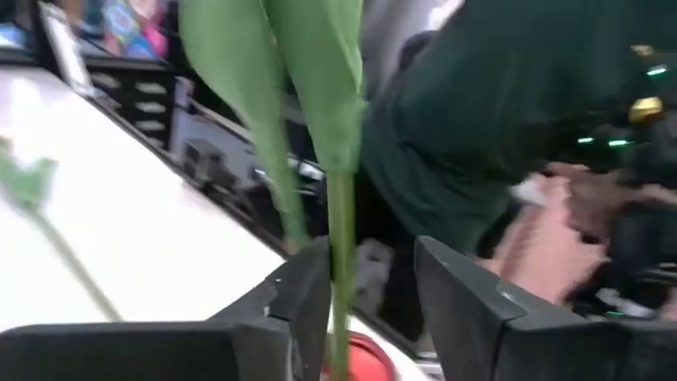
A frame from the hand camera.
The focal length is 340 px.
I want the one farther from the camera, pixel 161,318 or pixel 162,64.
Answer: Pixel 162,64, by depth.
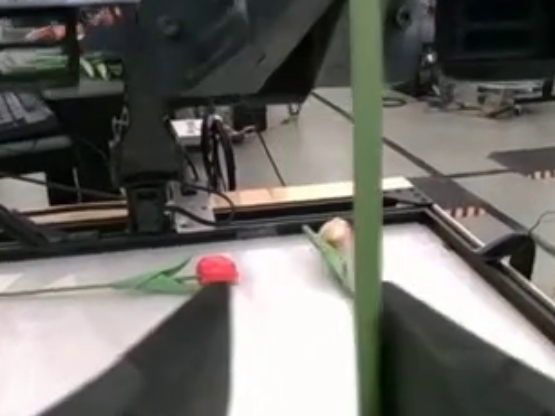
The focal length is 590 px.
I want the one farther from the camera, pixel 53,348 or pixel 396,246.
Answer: Pixel 396,246, by depth.
